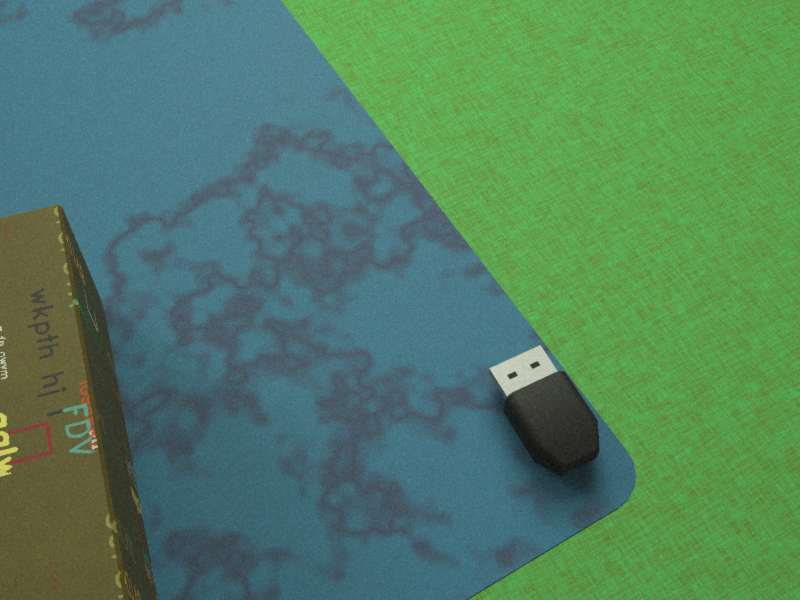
From the image, the width of the plug located at (547, 412) is estimated at 0.017 meters.
Measured along its longest side, the plug located at (547, 412) is about 0.030 meters.
